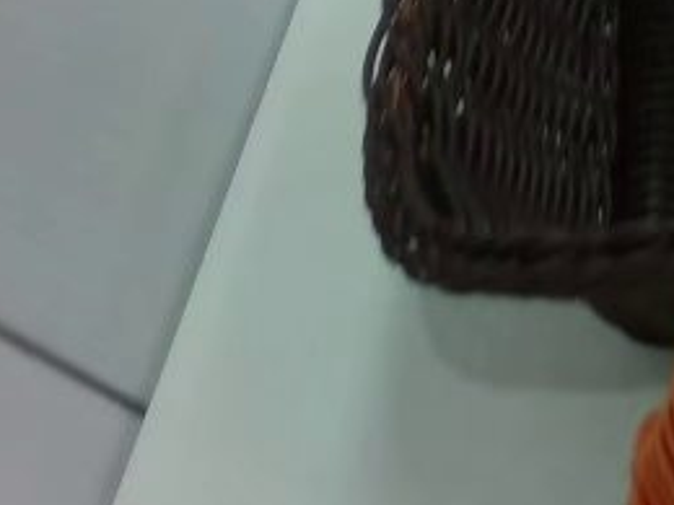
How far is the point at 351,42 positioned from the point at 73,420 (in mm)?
171

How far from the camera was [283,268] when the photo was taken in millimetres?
558

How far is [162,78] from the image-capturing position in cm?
55.7

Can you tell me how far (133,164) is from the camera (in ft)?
1.797

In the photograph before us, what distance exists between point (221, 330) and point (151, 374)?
1.16 inches

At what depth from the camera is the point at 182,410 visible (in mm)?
554

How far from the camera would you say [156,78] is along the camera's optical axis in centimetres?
55.4

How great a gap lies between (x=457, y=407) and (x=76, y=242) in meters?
0.139

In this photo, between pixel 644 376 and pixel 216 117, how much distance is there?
0.202 m

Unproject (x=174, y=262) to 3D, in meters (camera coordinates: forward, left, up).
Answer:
(0.570, 0.058, -0.004)

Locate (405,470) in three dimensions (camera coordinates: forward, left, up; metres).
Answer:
(0.491, -0.021, -0.068)

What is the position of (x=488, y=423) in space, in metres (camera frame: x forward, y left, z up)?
(0.481, -0.046, -0.053)

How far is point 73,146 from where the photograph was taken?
0.523 meters

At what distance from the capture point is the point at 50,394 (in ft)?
1.725

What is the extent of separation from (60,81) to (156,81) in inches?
1.81

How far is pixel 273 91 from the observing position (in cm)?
60.0

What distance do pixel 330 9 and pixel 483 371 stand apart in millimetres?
177

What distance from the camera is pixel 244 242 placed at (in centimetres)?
57.5
